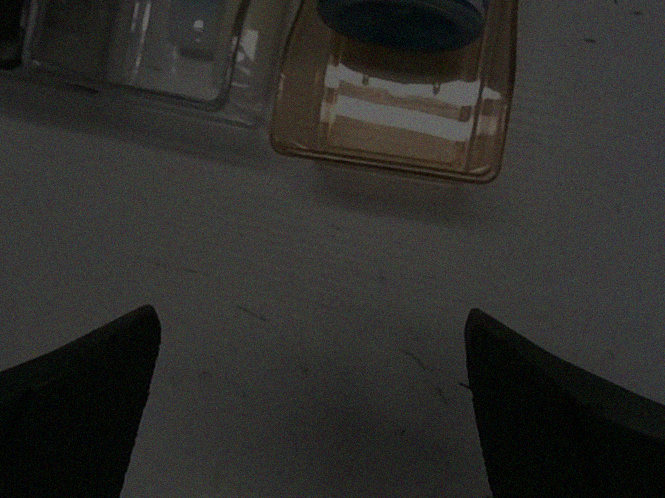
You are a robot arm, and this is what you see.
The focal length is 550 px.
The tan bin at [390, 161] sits 25.2 centimetres from the camera.
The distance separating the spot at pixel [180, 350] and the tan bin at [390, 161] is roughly 13.8 centimetres.
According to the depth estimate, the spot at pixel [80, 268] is 27.5 centimetres from the camera.
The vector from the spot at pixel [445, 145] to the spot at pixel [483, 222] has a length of 3.8 centimetres.
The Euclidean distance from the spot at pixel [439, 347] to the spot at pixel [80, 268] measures 18.2 centimetres.
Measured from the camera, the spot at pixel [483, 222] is 24.8 centimetres away.
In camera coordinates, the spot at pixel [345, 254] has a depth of 25.7 centimetres.
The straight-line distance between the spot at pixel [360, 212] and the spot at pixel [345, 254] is 2.1 centimetres.
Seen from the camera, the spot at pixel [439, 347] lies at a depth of 25.4 centimetres.
